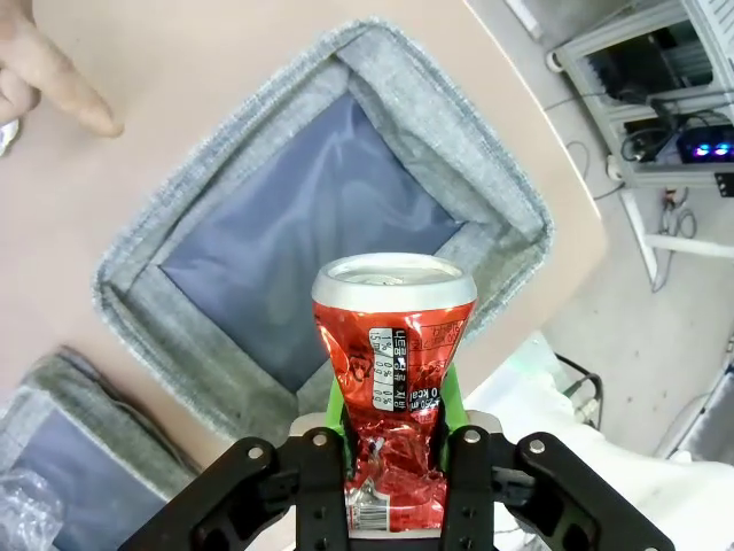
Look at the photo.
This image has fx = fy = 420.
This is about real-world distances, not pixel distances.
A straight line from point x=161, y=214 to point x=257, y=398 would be 17.5 cm long.
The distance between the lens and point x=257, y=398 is 33.9 cm.
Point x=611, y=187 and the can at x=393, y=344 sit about 172.9 cm from each other.
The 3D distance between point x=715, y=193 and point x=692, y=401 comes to 125.9 cm.
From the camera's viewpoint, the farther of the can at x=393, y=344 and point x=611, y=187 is point x=611, y=187.
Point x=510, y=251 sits 33.4 cm from the camera.
